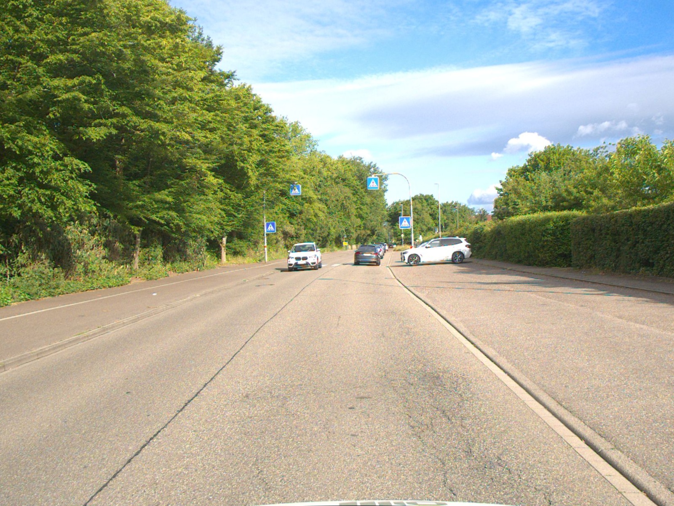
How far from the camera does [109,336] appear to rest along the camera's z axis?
1236 centimetres

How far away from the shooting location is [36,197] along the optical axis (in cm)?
1993

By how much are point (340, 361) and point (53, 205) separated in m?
15.1

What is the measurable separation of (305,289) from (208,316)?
755cm

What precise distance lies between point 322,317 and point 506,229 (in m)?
26.9

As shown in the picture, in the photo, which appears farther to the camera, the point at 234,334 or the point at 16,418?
the point at 234,334

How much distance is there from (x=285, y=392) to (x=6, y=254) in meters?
18.0

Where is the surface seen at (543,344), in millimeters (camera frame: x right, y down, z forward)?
(2869, 1207, 9378)

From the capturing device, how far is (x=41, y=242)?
75.8ft

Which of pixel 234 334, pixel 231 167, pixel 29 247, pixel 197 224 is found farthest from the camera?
pixel 231 167

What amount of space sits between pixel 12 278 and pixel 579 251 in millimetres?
20702

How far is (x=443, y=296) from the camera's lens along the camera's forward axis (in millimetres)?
17593

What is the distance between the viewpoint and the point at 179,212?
33559 millimetres

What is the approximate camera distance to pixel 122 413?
6223mm

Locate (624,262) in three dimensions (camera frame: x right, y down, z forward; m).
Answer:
(9.57, 0.30, 22.37)

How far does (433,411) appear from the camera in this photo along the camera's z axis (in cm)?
605

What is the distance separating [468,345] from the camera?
31.5 ft

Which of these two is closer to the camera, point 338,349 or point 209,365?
point 209,365

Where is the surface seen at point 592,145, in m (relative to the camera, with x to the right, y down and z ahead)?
(19.51, -7.80, 51.23)

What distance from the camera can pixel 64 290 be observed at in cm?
2158

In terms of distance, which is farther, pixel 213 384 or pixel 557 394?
pixel 213 384

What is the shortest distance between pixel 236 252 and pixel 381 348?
4578 cm

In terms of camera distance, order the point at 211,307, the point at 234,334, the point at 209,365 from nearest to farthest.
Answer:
the point at 209,365
the point at 234,334
the point at 211,307
